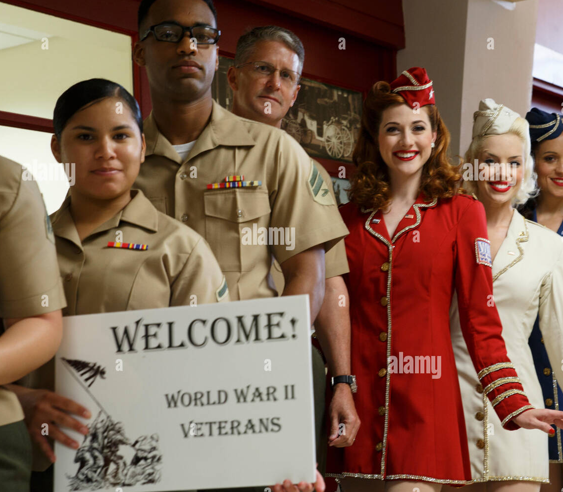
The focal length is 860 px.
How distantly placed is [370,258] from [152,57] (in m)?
0.86

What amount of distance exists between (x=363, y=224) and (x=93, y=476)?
4.05 ft

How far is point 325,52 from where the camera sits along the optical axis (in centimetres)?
442

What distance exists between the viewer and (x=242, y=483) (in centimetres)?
165

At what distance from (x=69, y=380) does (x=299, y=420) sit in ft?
1.52

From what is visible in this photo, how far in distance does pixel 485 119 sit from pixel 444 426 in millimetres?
1134

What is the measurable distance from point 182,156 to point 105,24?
142cm

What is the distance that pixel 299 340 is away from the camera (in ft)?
5.45

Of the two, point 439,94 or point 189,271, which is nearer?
point 189,271

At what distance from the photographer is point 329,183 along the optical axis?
8.57ft

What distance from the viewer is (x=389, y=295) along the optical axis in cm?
248

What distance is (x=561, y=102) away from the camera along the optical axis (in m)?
6.37

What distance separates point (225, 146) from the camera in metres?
2.25

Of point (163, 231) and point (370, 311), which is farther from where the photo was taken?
point (370, 311)

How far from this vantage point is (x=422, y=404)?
7.85ft

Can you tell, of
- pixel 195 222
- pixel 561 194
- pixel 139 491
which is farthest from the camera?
pixel 561 194

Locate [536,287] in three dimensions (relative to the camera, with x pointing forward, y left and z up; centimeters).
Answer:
(278, -82, -13)

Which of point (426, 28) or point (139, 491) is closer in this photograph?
point (139, 491)

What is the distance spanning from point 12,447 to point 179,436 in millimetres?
311

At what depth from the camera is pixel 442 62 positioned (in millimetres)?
4506

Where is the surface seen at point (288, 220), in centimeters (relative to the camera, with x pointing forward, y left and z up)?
(221, -2, 6)

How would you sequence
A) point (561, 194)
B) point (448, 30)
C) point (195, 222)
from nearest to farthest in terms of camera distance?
point (195, 222)
point (561, 194)
point (448, 30)

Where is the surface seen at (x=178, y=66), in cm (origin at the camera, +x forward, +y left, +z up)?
(214, 26, 45)
